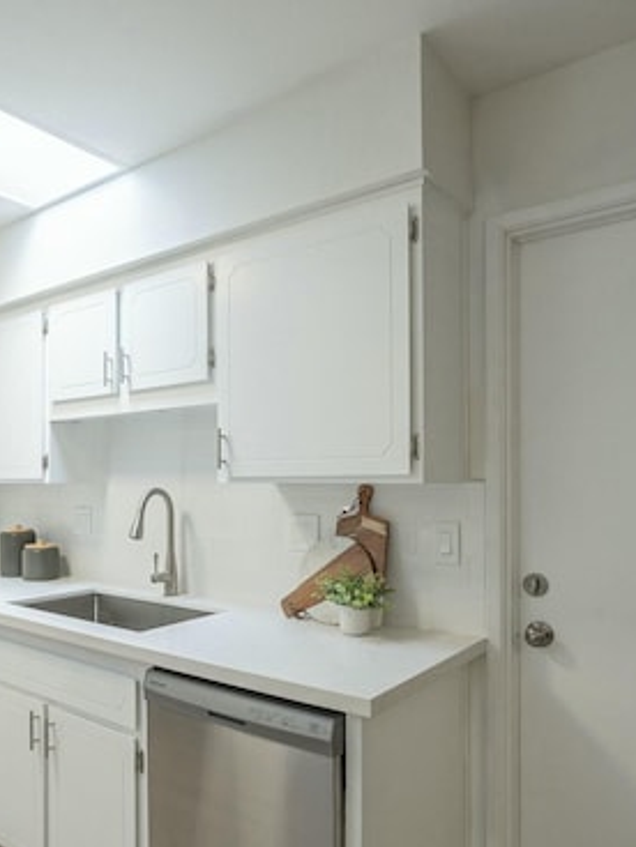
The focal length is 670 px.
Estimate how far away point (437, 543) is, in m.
1.922
